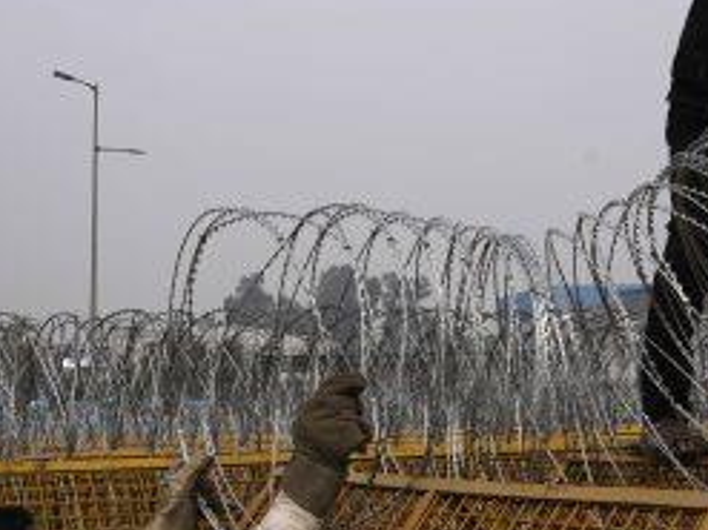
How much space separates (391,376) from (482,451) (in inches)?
21.6

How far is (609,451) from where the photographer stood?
3652 millimetres

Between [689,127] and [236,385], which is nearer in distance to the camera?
[689,127]

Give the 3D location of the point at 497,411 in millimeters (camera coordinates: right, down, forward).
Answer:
(500, 508, 4160)

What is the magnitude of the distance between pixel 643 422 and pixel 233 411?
299 centimetres

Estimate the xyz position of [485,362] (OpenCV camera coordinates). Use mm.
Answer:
(462, 340, 4178)

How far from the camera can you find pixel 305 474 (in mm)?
2574

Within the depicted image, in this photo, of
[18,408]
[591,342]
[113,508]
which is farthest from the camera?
[18,408]

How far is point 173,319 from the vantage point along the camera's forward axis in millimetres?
4492

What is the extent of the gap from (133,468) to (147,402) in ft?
8.53

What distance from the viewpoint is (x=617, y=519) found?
250 cm

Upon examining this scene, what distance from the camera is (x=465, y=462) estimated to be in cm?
429

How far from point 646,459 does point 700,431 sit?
49cm

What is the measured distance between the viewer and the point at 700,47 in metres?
4.06

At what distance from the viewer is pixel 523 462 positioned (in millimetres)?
4323

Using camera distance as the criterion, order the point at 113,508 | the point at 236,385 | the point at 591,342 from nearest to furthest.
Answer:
the point at 591,342
the point at 113,508
the point at 236,385

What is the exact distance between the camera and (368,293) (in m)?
3.71

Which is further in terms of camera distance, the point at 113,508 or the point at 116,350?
the point at 116,350

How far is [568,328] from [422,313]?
19.7 inches

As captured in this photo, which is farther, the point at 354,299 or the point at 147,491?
the point at 147,491

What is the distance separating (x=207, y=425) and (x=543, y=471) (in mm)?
1259

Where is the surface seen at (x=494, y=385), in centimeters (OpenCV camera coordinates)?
(50, 43, 428)

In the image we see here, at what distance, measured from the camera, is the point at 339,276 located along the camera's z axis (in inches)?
155
